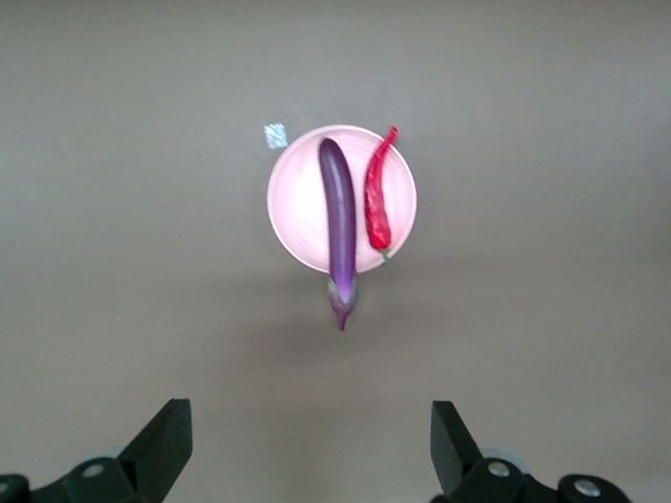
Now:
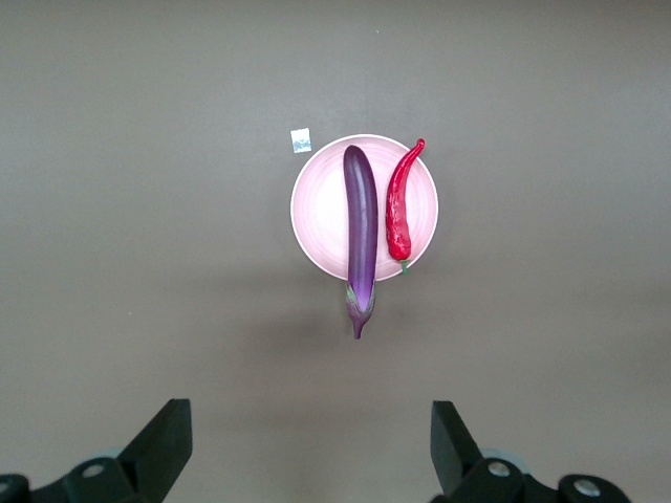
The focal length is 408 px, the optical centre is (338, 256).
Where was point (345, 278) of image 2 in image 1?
[326, 270]
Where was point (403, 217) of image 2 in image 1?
[381, 206]
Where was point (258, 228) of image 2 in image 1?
[238, 226]
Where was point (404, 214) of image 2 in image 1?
[382, 203]
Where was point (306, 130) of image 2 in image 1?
[280, 125]
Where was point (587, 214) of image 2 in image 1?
[568, 194]
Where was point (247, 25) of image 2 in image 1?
[215, 24]
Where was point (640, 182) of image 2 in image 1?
[619, 159]
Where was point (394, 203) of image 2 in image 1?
[371, 193]
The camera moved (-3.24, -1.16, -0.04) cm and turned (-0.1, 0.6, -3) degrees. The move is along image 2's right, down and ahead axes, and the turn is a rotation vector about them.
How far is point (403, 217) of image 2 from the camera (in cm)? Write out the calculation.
Match in image 1: (381, 206)
Lens distortion: small
Without the rotation = (381, 206) rotated by (0.1, -0.6, 3) degrees = (379, 208)
Disparity in x = 379 - 403 = -24 px
Pixels from centre = 379 - 338 = 41 px
Depth = (focal length · move right - pixels from centre · move ahead) / disparity = (408 · (-3.24) - 41 · (-0.04)) / (-24) = (-1321.92 - (-1.64)) / (-24) = -1320.28 / (-24) = 55.0 cm
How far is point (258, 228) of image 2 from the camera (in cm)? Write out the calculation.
Match in image 1: (238, 226)
Lens distortion: small
Without the rotation = (238, 226) rotated by (0.1, -0.6, 3) degrees = (235, 220)
Disparity in x = 235 - 258 = -23 px
Pixels from centre = 235 - 338 = -103 px
Depth = (focal length · move right - pixels from centre · move ahead) / disparity = (408 · (-3.24) - (-103) · (-0.04)) / (-23) = (-1321.92 - 4.12) / (-23) = -1326.04 / (-23) = 57.7 cm
